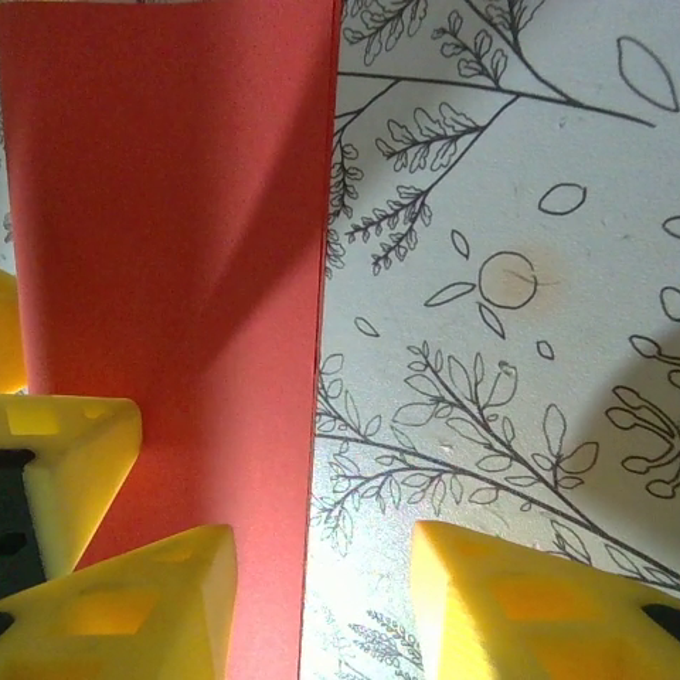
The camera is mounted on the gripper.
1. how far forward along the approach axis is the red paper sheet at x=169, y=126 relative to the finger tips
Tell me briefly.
About 6 cm.
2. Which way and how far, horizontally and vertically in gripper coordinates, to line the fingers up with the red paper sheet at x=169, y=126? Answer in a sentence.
You'd move 3 cm to the left and 6 cm up.
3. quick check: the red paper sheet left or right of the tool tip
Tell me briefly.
My answer: left.
